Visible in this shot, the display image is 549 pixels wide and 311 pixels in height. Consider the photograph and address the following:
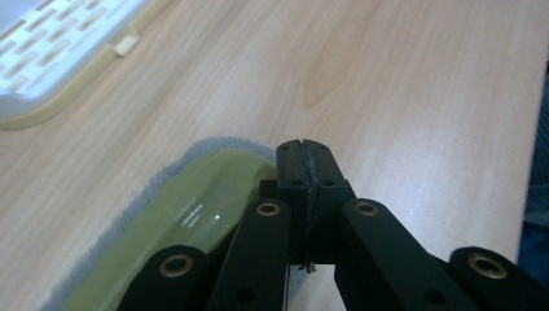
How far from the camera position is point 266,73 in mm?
175

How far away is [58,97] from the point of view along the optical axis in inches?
6.21

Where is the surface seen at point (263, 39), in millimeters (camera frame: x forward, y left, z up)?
(186, 6, 77)

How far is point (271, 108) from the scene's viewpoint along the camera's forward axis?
166mm

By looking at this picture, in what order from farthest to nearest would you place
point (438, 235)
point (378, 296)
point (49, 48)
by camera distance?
point (49, 48)
point (438, 235)
point (378, 296)

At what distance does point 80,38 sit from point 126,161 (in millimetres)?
85

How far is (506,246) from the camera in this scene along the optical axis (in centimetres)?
13.6

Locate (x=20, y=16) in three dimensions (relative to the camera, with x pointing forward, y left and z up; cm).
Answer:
(17.5, 15.9, 8.7)

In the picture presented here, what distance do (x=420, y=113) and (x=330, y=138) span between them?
2.27 inches

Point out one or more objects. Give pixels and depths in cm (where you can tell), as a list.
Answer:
- olive-green plate (196, 214)
- rack (52, 44): 16.7 cm

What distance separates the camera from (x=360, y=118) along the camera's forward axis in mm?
164

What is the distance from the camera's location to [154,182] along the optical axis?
0.147m

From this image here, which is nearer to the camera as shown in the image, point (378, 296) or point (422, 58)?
point (378, 296)

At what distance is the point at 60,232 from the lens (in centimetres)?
13.6

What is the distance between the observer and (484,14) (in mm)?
201

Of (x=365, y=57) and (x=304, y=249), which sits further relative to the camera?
(x=365, y=57)

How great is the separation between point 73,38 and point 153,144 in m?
0.086

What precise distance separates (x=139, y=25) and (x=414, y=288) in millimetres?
208
